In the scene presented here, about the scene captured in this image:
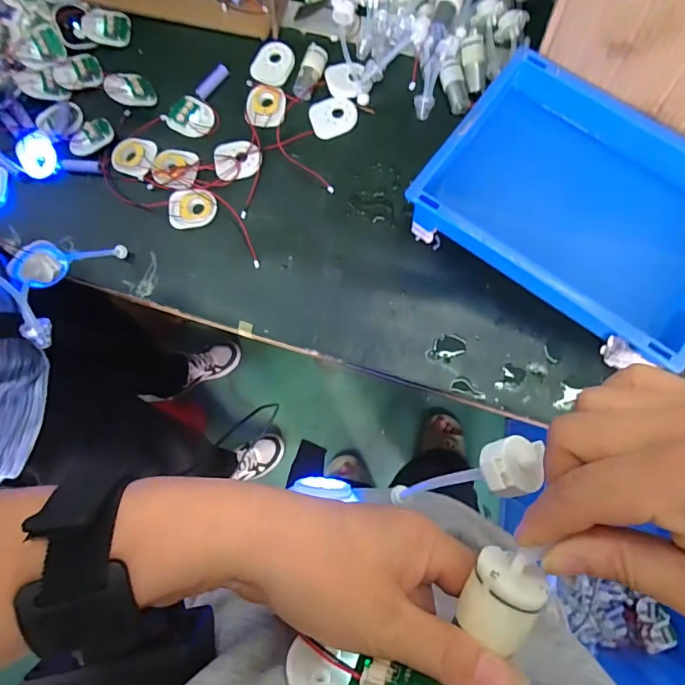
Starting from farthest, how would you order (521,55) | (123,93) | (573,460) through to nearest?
(123,93) > (521,55) > (573,460)

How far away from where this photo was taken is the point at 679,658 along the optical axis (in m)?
1.06

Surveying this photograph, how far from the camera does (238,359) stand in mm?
1299

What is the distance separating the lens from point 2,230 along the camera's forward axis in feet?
1.91

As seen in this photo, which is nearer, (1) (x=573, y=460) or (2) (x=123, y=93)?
(1) (x=573, y=460)

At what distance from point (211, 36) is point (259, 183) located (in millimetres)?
229

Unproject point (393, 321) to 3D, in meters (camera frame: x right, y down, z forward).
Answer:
(0.058, -0.024, 0.535)

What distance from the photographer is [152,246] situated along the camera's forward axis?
567 mm

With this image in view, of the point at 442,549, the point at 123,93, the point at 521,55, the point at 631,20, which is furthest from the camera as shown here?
the point at 123,93

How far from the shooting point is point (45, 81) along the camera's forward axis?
1.976 feet

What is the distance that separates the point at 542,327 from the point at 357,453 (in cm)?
85.1

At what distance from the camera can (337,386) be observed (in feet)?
4.32

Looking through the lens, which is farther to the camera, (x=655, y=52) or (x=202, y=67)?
(x=202, y=67)

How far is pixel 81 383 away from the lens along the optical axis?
0.77m

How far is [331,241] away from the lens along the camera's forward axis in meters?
0.56

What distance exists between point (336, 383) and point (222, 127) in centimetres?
83.4

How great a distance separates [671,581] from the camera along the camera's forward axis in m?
0.14

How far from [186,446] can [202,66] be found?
1.865ft

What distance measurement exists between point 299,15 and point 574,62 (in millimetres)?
358

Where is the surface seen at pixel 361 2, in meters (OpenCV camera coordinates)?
(0.025, -0.435, 0.593)

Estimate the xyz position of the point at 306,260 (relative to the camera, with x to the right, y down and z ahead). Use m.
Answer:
(-0.043, -0.098, 0.556)
